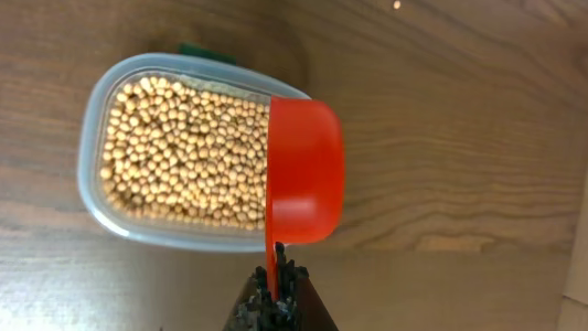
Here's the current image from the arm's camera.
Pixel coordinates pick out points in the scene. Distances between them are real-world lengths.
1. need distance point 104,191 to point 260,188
approximately 105 mm
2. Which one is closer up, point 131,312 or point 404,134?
point 131,312
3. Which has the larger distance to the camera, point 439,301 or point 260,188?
point 439,301
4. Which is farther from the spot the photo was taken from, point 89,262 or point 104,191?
point 89,262
